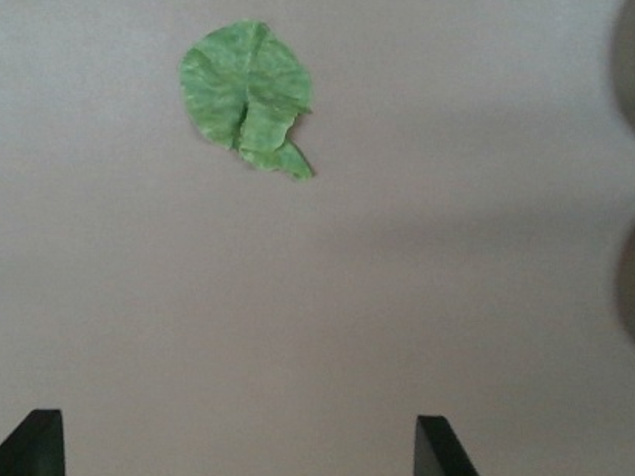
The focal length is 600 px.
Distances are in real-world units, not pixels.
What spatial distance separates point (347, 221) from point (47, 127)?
28.2 cm

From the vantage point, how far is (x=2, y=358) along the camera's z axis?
567 millimetres

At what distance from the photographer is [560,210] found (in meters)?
0.55

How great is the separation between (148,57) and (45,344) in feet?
0.96

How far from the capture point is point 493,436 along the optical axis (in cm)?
60.9

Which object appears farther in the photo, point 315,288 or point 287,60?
point 315,288

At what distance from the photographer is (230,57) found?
50.2 cm

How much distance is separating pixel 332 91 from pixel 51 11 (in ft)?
0.82

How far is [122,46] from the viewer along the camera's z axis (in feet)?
1.64

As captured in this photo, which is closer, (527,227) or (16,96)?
(16,96)

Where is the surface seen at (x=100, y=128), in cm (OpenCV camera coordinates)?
(-19.3, -9.7, 51.6)

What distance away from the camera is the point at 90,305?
557mm

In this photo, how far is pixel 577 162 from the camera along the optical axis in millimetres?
543

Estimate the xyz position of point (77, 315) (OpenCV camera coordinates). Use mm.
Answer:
(-230, 74, 559)

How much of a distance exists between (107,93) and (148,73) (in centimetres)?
4.1

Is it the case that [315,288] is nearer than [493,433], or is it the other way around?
[315,288]

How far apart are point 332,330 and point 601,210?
10.58 inches

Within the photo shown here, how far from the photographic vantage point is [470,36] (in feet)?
1.68

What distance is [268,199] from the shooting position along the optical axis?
53.9 cm

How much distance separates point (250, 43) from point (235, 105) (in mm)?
53

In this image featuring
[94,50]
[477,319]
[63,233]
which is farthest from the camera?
[477,319]

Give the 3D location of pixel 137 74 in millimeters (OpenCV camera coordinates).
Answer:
(-157, -142, 506)

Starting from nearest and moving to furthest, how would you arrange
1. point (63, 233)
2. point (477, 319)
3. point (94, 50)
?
point (94, 50) → point (63, 233) → point (477, 319)
